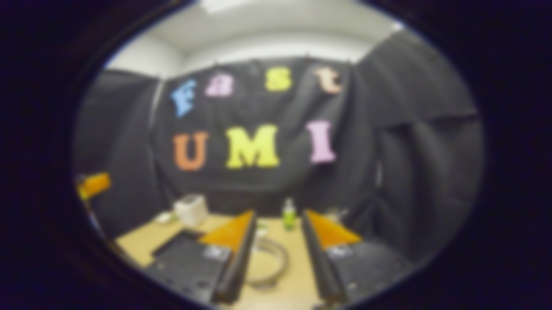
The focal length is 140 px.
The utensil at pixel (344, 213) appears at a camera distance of 58 cm.
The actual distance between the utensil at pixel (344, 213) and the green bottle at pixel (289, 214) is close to 28 cm.
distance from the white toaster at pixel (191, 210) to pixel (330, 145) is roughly 98 cm
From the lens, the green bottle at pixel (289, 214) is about 62 cm away.
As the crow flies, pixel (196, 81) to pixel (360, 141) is 149 cm.
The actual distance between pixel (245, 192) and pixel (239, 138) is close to 43 cm.
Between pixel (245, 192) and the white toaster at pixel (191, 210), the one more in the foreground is the white toaster at pixel (191, 210).
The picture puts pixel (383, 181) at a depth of 76 cm.
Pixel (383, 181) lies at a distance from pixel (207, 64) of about 199 cm.
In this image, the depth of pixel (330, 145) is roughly 89 cm.
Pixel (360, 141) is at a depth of 86 cm.
